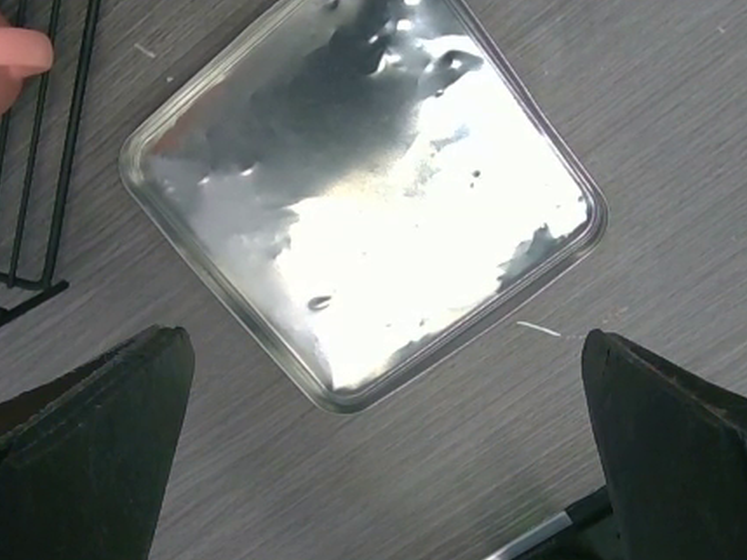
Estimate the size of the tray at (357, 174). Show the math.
Physical size ≈ 19.1 cm
Opposite edges: (245, 31), (485, 327)
Size in pixels = √((485 − 245)² + (327 − 31)²) = 381 px
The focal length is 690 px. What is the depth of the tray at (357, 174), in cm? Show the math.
Depth = focal length × physical size / size in pixels = 690 × 19.1 / 381 = 34.6 cm
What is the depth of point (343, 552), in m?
0.40
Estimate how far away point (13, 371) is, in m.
0.38
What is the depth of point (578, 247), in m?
0.35
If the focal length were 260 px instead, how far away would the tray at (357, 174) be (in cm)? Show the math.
Depth = focal length × physical size / size in pixels = 260 × 19.1 / 381 = 13.0 cm
